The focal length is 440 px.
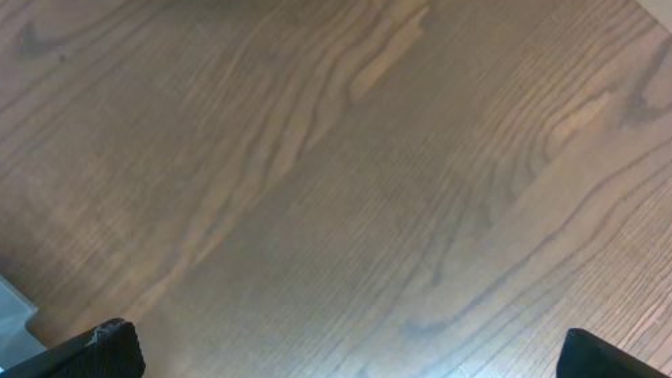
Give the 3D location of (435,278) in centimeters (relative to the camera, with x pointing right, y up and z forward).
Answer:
(9.6, -8.7, 41.9)

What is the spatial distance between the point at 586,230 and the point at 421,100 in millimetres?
206

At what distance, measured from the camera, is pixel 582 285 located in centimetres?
41.9

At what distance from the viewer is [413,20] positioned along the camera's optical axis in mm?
441

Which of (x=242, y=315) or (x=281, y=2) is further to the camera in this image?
(x=281, y=2)

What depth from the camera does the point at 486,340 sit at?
0.41 m

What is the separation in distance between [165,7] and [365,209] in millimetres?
283

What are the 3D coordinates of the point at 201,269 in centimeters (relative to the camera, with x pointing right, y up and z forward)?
(-12.8, -7.7, 41.8)

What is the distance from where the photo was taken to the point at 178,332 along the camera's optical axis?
0.41m

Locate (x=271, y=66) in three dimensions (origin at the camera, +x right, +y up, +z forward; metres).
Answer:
(-0.063, 0.120, 0.436)

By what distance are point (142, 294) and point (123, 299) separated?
0.02m

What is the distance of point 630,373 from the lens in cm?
7.1

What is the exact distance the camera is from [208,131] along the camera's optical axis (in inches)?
16.94

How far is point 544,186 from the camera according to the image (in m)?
0.43

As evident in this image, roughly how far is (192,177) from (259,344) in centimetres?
17.3

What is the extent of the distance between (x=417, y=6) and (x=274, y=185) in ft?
0.76

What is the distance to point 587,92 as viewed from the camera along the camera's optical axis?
0.44m

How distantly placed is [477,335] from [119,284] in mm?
346

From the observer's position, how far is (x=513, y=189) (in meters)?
0.43
